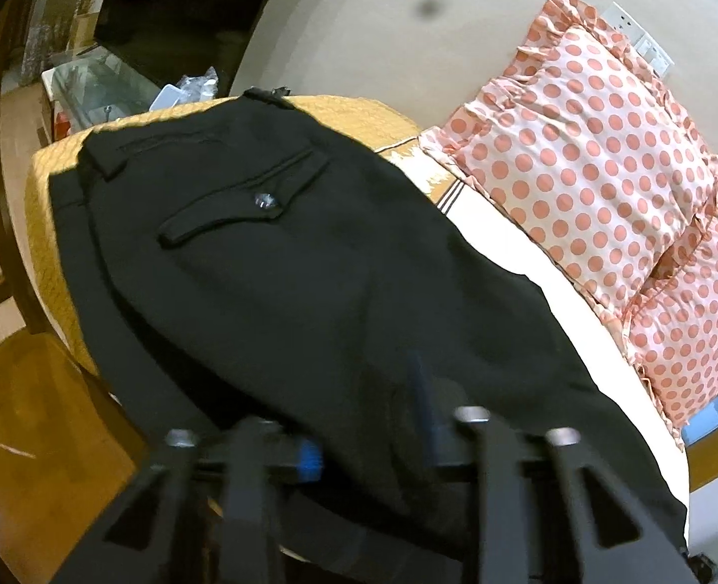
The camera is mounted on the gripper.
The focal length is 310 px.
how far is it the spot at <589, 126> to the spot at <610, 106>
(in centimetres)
6.2 cm

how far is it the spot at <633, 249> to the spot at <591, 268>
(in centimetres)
9.5 cm

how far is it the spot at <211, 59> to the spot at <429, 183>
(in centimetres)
58.8 cm

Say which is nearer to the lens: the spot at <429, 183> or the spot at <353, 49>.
The spot at <429, 183>

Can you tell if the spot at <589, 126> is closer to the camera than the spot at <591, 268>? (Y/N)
Y

